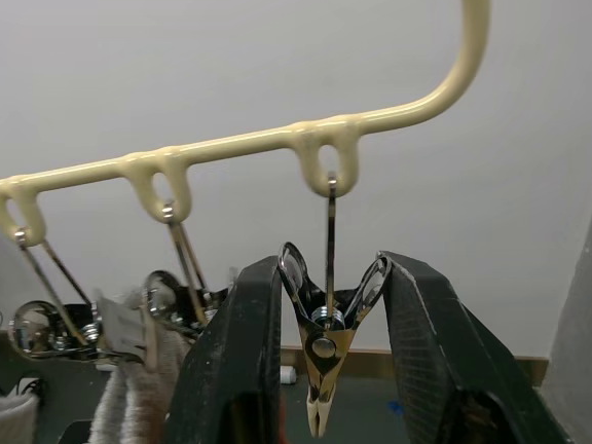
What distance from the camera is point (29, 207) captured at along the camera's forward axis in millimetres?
136

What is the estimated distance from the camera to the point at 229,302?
7.5cm

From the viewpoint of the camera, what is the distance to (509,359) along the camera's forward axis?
0.063 metres

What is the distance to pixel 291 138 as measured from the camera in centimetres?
10.9

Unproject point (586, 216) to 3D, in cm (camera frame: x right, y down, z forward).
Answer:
(56.6, -1.1, 77.3)

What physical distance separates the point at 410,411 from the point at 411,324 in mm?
16

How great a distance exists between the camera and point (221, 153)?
0.121m

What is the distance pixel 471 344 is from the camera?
0.213 ft

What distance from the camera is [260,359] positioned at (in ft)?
0.209

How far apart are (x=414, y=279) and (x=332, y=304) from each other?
0.027 m

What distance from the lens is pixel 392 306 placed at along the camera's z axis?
96 mm

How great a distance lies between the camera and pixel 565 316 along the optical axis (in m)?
0.855

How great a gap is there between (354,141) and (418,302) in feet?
0.167

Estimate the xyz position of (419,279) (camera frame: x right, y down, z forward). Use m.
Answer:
(0.025, 0.012, 0.081)

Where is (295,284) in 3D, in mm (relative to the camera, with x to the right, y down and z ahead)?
(0, 15, 98)
